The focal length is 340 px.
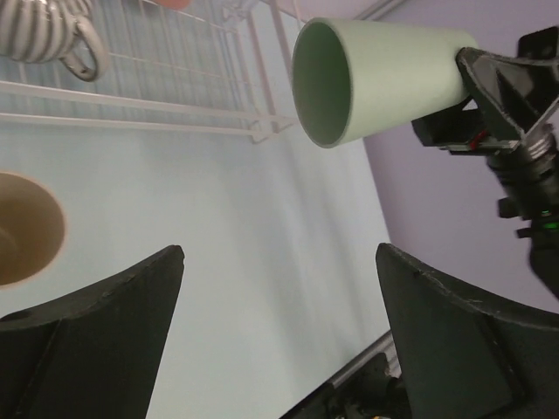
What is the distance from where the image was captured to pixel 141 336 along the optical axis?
10.6 cm

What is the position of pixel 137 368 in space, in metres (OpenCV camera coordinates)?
(-0.044, 0.048, 0.104)

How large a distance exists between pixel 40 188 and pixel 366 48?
0.240 m

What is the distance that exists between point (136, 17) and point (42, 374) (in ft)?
1.641

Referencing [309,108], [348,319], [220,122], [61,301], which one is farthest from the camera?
[348,319]

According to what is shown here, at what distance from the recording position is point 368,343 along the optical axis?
2.117 ft

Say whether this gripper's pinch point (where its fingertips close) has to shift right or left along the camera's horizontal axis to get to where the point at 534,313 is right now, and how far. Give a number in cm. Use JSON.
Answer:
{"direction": "right", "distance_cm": 5.6}

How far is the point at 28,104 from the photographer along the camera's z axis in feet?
1.093

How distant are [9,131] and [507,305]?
402 millimetres

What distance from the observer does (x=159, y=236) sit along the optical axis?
15.65 inches

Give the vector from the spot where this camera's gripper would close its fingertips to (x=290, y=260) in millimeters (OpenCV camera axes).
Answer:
(14, 59, 395)

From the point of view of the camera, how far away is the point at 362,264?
0.693 metres

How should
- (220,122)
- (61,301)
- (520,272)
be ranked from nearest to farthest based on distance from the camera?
(61,301) < (220,122) < (520,272)

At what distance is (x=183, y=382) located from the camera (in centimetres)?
37.7

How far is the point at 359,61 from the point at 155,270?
171 mm

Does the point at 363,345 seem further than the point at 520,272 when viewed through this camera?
No

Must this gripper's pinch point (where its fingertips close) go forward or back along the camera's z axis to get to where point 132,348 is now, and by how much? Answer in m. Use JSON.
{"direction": "back", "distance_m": 0.049}

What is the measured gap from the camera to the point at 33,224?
0.272m

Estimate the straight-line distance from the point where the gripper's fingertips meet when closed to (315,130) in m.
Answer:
0.142

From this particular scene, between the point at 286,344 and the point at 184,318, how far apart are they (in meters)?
0.171

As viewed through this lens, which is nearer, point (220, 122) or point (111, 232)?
point (111, 232)

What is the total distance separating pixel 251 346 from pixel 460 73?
1.274 feet

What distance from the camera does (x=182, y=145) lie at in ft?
1.483

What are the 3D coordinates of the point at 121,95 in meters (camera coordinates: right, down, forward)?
(-0.192, -0.140, 0.405)

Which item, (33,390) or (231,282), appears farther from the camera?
(231,282)

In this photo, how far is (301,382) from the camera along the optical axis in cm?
50.3

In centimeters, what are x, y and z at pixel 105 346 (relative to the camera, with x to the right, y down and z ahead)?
(-4.5, 3.4, 8.5)
